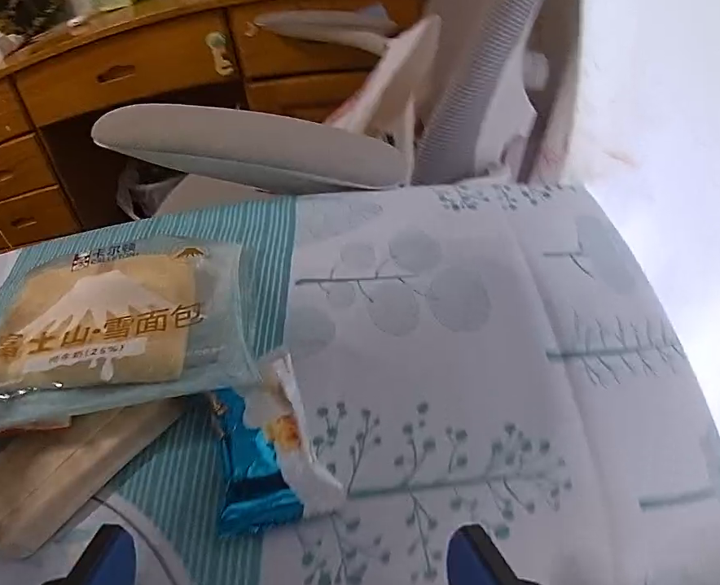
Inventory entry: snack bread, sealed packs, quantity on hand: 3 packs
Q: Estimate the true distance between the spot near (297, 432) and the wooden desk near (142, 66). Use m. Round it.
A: Straight line: 0.91 m.
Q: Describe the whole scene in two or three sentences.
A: A packaged bread and a small blue and white snack packet lie on a surface covered with a plant-patterned cloth, next to a light wooden board. Behind it are a grey chair with armrests and a brown wooden desk with drawers. Two dark gripper tips show at the bottom edge, and the right side is very bright.
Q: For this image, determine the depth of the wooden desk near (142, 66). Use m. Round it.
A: 0.84 m from the camera.
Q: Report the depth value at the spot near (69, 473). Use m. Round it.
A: About 0.18 m.
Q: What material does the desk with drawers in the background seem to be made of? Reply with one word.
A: Wood
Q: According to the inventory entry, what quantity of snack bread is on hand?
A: 3 packs
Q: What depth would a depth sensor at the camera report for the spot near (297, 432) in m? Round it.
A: 0.19 m, roughly.
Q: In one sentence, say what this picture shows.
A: It shows two packaged snacks on a leaf-patterned cloth in front of a gripper, with an office-style chair and a wooden desk behind.
